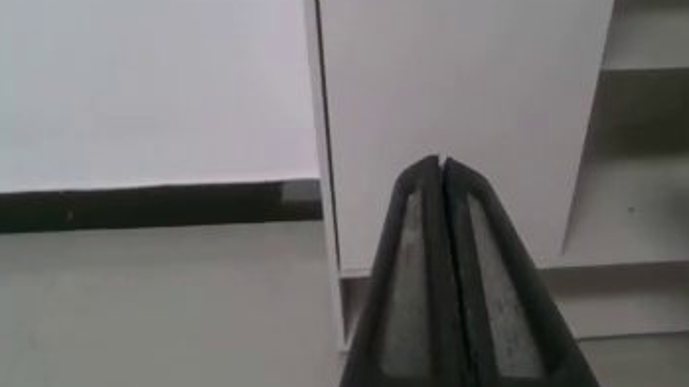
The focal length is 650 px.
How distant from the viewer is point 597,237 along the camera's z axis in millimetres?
677

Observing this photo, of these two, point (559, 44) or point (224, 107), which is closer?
point (559, 44)

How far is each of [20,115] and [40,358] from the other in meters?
0.28

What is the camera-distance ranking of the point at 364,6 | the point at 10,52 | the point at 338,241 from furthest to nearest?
1. the point at 10,52
2. the point at 338,241
3. the point at 364,6

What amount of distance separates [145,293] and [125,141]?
187 millimetres

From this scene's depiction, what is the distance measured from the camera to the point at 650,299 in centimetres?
75.3

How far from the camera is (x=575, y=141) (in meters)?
0.55

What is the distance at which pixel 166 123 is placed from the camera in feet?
2.59

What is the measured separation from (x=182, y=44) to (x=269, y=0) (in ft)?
0.37

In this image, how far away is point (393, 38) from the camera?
19.16 inches

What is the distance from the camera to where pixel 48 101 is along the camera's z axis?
77.1cm

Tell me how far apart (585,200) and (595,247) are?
69mm

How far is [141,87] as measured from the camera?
2.512 ft

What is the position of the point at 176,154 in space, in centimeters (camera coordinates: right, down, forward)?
(-20.8, -4.7, 81.4)

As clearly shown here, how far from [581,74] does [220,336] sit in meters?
0.48

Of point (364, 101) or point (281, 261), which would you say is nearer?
point (364, 101)

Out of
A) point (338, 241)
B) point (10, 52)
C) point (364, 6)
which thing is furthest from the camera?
point (10, 52)

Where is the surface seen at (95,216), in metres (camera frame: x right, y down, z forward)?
(-0.320, 0.030, 0.847)

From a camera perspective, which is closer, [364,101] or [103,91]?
[364,101]

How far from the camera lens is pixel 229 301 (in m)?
0.78

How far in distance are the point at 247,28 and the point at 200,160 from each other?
18.6cm

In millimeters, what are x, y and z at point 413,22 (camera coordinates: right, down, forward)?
(52, -128, 480)

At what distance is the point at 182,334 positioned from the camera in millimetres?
747
